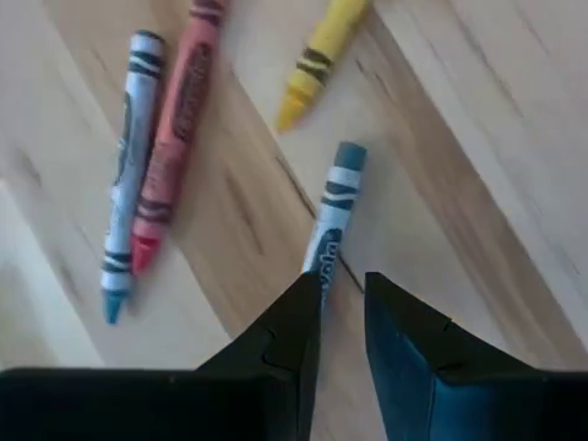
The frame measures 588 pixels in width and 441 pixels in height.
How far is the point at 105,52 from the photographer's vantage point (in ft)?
0.419

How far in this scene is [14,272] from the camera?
13.7 centimetres

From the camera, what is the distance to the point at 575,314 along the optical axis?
101mm

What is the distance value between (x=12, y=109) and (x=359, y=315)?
13.2 centimetres

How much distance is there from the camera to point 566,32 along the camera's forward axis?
10.0 centimetres

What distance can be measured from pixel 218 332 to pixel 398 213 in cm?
6.5

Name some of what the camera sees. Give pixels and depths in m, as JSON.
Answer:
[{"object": "greyish crayon", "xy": [332, 221], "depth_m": 0.109}]

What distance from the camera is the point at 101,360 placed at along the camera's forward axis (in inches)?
5.16

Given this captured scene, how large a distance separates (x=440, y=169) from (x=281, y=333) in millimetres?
67

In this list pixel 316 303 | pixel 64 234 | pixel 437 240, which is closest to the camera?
pixel 316 303

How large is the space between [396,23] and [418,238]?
0.060 meters

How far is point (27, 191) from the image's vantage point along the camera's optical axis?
0.443 feet

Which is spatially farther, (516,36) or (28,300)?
(28,300)

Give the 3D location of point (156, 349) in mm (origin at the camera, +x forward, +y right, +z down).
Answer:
(127, -44, 41)

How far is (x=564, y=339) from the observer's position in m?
0.102

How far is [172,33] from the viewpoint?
0.403ft

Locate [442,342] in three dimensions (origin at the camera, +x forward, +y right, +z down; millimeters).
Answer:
(65, 25, 20)

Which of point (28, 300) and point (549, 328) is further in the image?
point (28, 300)
